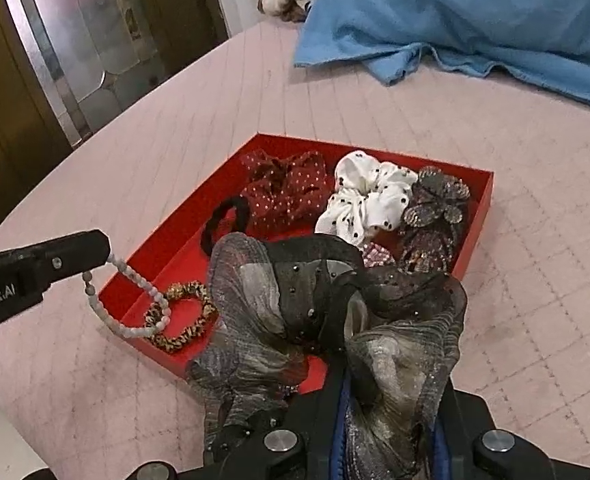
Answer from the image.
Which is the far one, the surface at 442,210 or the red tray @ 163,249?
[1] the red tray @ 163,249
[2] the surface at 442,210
[1]
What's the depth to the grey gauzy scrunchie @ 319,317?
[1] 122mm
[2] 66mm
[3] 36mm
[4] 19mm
[1]
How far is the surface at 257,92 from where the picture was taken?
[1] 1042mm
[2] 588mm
[2]
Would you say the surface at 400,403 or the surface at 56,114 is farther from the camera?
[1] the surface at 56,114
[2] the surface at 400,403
[1]
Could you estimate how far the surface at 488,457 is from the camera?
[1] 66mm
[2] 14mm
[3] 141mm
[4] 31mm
[1]
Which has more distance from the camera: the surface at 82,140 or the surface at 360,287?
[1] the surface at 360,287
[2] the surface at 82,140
[2]
